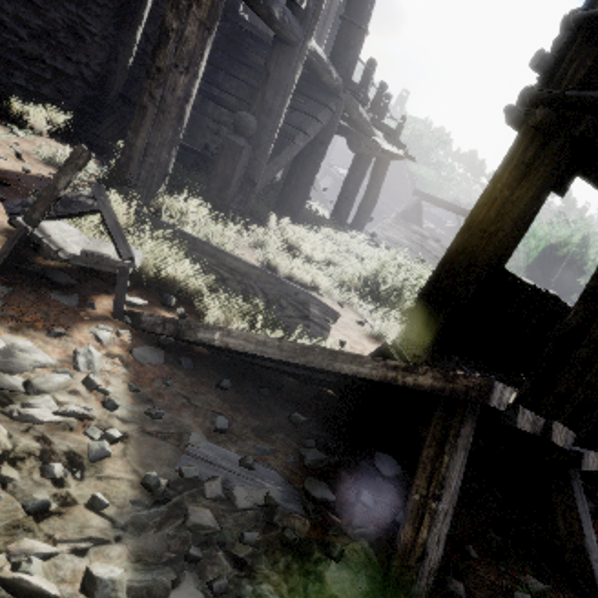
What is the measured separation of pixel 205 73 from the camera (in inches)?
406

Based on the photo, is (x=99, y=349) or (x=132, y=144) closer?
(x=99, y=349)

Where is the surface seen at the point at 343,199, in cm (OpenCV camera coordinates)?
(123, -230, 1507)

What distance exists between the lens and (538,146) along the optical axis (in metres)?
6.44

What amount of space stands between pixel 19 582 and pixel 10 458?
578 millimetres

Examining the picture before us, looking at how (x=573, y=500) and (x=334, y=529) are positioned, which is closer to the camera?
(x=334, y=529)

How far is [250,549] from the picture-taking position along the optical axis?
2.05 meters

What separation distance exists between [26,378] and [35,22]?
591cm

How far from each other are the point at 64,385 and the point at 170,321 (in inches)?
27.7

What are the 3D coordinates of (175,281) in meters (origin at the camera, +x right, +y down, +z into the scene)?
(-0.76, -0.07, 4.03)

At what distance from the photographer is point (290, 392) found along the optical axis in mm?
3414

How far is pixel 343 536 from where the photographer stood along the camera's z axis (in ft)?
7.44

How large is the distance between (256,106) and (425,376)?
6.48m

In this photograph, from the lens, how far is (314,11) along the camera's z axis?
7.80m

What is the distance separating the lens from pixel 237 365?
11.4ft

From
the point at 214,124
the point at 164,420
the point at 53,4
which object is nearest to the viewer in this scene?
the point at 164,420

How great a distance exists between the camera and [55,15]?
7.54 m

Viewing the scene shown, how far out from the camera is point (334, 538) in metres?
2.24

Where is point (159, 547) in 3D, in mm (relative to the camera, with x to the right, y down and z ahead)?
(-465, 854, 1958)

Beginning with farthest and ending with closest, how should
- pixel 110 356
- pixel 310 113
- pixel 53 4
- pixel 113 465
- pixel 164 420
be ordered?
1. pixel 310 113
2. pixel 53 4
3. pixel 110 356
4. pixel 164 420
5. pixel 113 465

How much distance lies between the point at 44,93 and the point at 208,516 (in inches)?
274

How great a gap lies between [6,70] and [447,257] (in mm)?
5124
